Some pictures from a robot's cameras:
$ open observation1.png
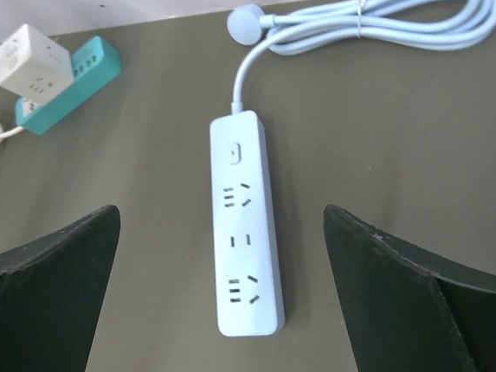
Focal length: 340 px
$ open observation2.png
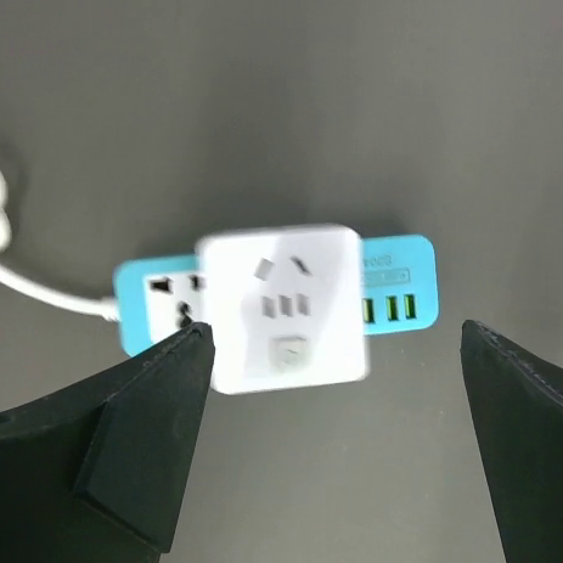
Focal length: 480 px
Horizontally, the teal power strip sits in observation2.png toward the right.
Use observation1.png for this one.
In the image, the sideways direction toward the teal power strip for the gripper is left.
